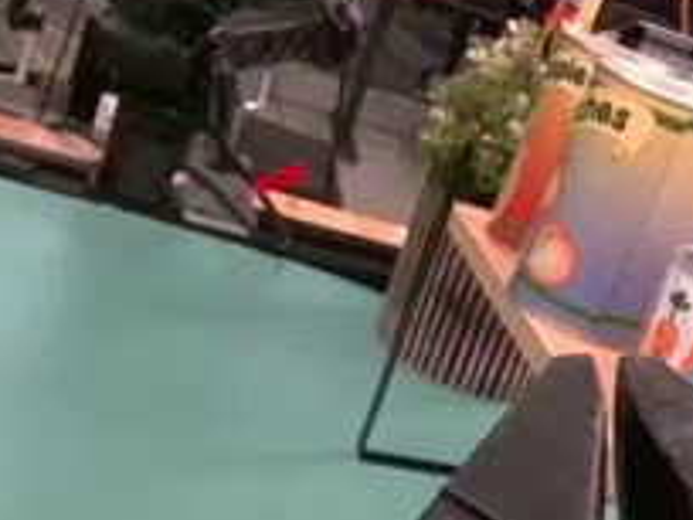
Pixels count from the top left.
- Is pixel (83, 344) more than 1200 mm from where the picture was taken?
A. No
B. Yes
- A.
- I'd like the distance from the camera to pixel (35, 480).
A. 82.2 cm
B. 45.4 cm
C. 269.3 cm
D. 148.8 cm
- B.
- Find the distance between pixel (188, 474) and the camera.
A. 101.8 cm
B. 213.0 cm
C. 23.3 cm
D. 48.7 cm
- D.
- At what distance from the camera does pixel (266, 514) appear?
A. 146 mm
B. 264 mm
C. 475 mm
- C.
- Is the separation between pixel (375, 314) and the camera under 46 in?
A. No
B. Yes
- B.
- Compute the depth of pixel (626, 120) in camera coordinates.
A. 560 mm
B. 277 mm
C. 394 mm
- C.
